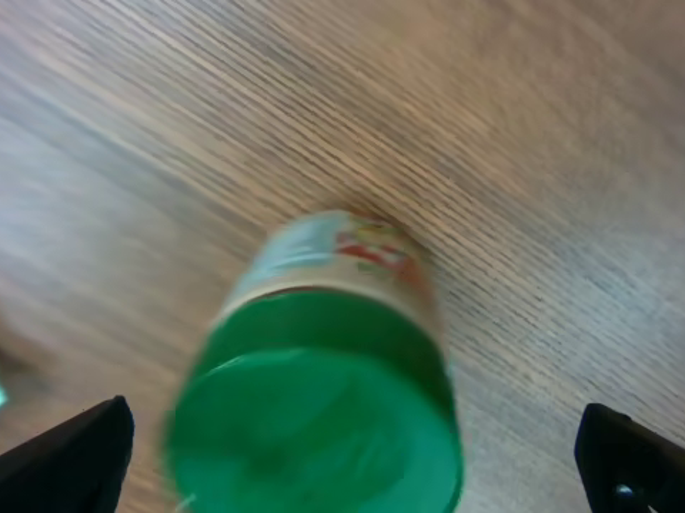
What distance is the spot at (x=600, y=315) from the camera at?
(A) 58.2 cm
(B) 31.6 cm
(C) 17.2 cm
(D) 107.2 cm
(C) 17.2 cm

does the spot at (x=430, y=469) sit closer to the lens than the spot at (x=89, y=247) does
(A) No
(B) Yes
(B) Yes

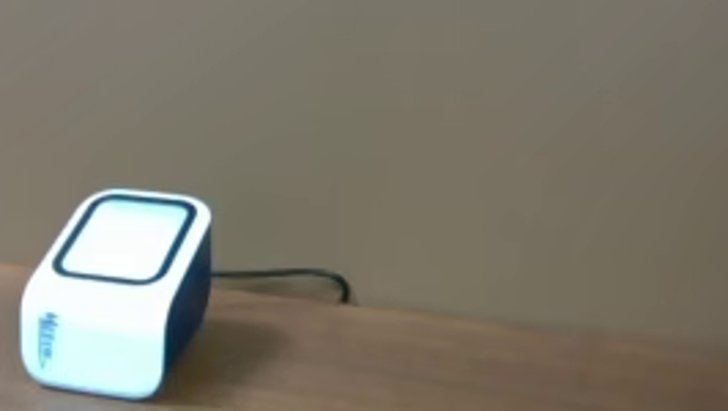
What distance is the spot at (x=102, y=80) from the camera at?
(A) 62.4 cm
(B) 35.3 cm
(A) 62.4 cm

